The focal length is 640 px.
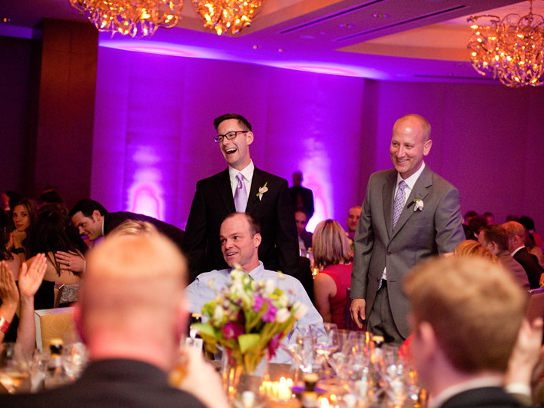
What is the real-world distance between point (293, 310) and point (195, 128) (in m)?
9.55

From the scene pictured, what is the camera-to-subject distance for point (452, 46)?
1024 cm

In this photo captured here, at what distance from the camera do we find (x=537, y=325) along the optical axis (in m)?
1.62

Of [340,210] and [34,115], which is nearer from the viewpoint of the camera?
[34,115]

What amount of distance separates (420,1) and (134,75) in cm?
570

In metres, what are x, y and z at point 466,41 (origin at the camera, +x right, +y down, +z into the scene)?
(3.16, -2.64, 10.23)

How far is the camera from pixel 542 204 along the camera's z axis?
39.9 ft

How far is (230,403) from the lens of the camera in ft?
6.21

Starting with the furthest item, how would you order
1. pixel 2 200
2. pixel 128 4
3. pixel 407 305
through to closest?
1. pixel 2 200
2. pixel 128 4
3. pixel 407 305

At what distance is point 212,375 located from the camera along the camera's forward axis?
1.44 m

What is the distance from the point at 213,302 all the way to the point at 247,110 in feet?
32.2

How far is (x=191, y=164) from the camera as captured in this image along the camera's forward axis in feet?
37.2

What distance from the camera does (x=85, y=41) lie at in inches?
351

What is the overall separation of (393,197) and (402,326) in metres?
0.71

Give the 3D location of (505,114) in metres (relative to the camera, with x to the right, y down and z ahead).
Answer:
(4.55, -1.74, 12.31)

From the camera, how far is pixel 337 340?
2296mm

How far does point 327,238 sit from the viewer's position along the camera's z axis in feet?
15.7

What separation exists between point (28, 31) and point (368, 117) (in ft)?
21.3

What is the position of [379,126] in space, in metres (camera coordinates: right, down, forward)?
(2.18, -1.56, 12.76)

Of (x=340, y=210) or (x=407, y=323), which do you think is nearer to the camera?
(x=407, y=323)

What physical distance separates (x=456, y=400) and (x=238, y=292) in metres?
0.98

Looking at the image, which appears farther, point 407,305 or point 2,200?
point 2,200

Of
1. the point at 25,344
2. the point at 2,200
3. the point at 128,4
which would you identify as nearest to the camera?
the point at 25,344
